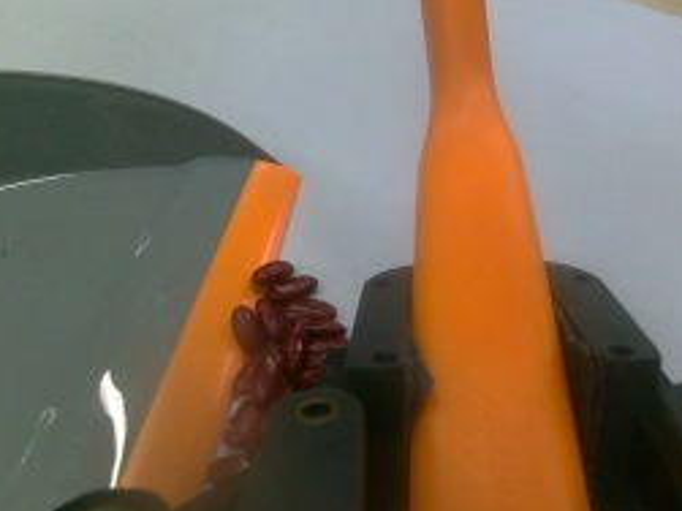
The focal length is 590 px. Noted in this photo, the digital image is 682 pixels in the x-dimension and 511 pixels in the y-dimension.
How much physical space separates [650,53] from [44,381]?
29.1 cm

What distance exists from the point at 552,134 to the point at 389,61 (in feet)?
0.304

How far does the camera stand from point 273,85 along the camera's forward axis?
0.275 metres

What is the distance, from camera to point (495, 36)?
0.985 ft

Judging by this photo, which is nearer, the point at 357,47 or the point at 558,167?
the point at 558,167

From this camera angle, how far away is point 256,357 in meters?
0.161

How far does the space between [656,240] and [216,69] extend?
0.209 metres

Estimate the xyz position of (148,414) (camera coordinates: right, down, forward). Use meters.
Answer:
(-0.045, 0.038, 0.145)

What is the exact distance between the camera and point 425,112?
0.827 feet

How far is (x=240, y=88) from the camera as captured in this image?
275mm

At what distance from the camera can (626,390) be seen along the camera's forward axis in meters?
0.069

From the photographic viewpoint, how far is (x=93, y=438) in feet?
0.464

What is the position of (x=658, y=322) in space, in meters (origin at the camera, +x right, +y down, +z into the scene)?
(0.093, 0.019, 0.162)

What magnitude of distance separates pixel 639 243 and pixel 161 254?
15.6cm

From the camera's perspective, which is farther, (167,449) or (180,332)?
(180,332)

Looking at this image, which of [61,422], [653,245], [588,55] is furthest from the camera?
[588,55]

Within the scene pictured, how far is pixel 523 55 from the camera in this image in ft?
0.934

